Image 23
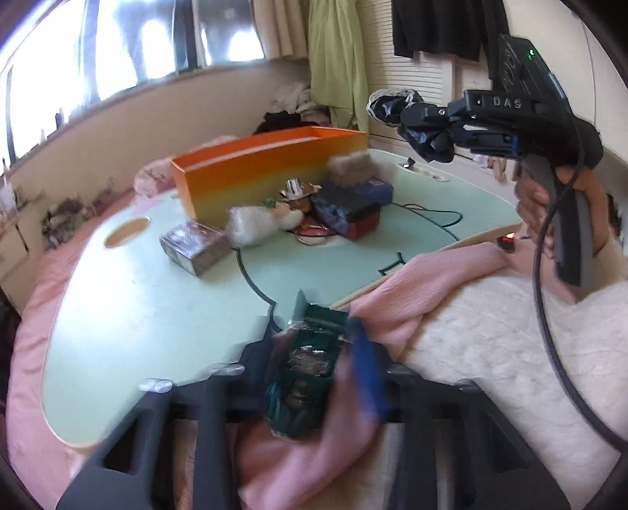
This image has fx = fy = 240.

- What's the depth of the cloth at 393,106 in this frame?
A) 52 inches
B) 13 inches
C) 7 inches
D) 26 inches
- C) 7 inches
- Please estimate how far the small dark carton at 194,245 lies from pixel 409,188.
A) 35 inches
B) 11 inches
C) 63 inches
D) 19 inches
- B) 11 inches
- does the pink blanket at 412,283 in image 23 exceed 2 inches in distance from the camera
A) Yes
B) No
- A) Yes
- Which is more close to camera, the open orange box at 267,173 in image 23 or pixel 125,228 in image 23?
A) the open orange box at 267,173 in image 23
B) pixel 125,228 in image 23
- A) the open orange box at 267,173 in image 23
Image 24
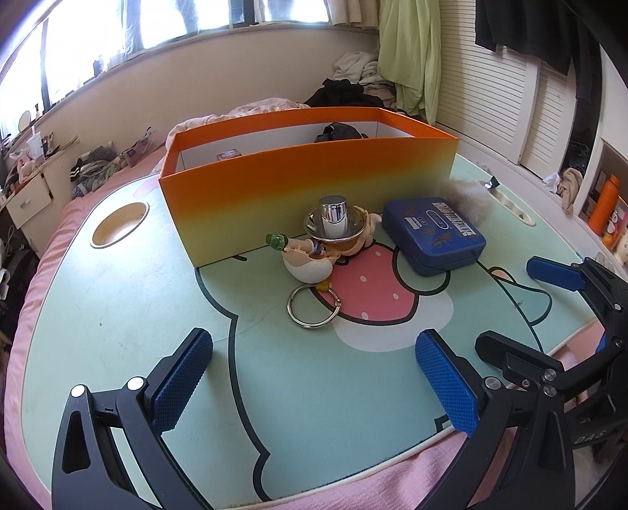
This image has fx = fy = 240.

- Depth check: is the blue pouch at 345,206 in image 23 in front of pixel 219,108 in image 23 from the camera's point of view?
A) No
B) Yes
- B) Yes
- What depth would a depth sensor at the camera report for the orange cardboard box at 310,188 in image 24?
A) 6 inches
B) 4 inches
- A) 6 inches
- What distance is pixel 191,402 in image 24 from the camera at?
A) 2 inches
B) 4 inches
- B) 4 inches
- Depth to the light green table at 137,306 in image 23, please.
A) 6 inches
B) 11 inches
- A) 6 inches
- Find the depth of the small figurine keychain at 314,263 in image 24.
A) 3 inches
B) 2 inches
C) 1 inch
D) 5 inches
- D) 5 inches
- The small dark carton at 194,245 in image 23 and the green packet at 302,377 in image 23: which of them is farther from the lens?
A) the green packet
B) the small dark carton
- B) the small dark carton
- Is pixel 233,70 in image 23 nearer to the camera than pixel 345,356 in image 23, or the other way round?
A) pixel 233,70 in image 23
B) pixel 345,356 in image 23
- B) pixel 345,356 in image 23
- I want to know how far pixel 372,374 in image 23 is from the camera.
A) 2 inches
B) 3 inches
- B) 3 inches
